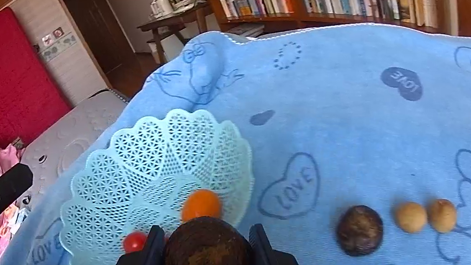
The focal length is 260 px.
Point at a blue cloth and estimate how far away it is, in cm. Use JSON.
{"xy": [380, 117], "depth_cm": 24.8}
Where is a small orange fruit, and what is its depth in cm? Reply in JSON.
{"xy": [203, 202], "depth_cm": 23.3}
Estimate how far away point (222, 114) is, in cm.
36.1
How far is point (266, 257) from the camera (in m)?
0.09
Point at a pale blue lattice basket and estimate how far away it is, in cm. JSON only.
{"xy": [133, 185], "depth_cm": 31.7}
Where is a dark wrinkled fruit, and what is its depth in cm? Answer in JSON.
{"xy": [208, 258], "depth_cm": 10.3}
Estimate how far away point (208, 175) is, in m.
0.29
